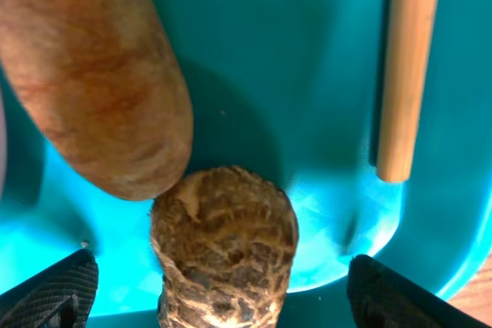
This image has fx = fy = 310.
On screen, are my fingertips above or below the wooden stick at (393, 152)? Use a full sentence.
In the photo, the fingertips are below the wooden stick at (393, 152).
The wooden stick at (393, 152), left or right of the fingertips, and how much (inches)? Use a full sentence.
I need to move sideways to line up with the wooden stick at (393, 152), and the move is 1.7 inches right.
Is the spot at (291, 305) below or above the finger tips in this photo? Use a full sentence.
In the photo, the spot at (291, 305) is below the finger tips.
